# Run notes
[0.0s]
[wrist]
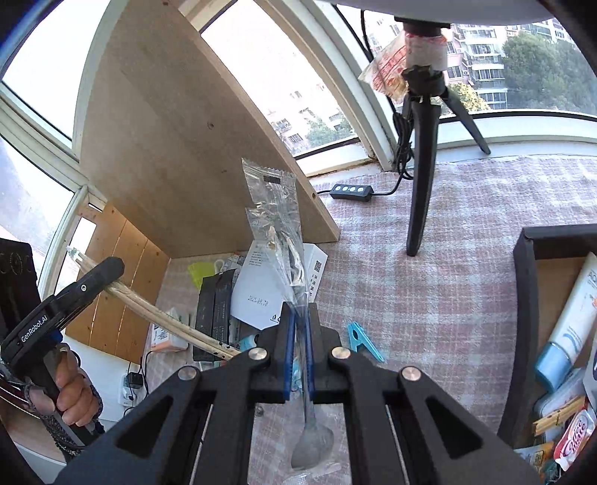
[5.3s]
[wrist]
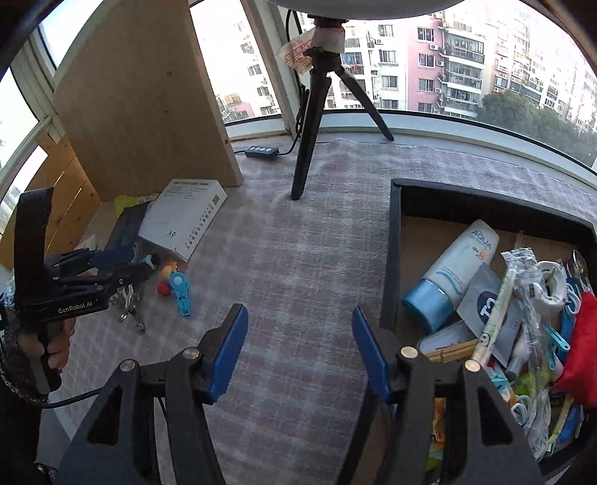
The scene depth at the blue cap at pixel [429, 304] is 164 mm.
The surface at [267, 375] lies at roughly 195 mm from the camera.
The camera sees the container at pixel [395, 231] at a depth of 189 mm.
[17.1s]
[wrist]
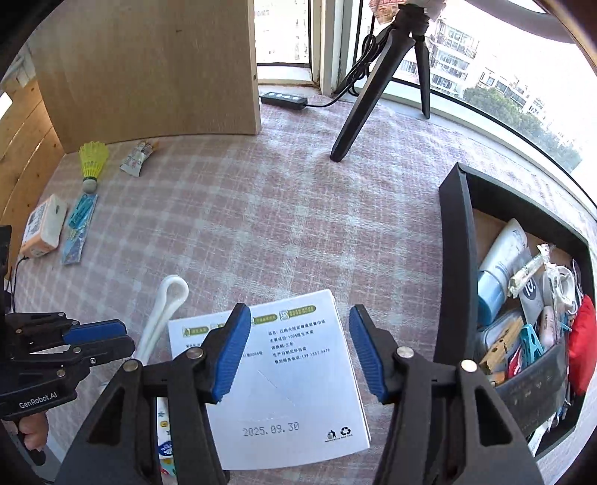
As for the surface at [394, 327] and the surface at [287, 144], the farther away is the surface at [287, 144].
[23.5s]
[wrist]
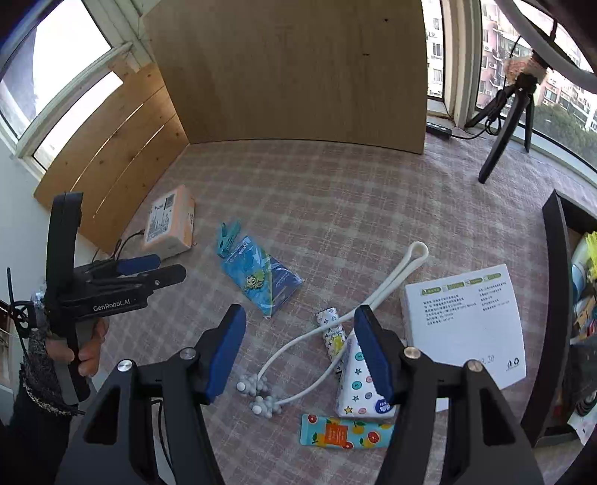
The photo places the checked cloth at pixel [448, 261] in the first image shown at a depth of 208 mm.
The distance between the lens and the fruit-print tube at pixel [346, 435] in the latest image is 160 mm.
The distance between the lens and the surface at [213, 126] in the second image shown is 267 mm.
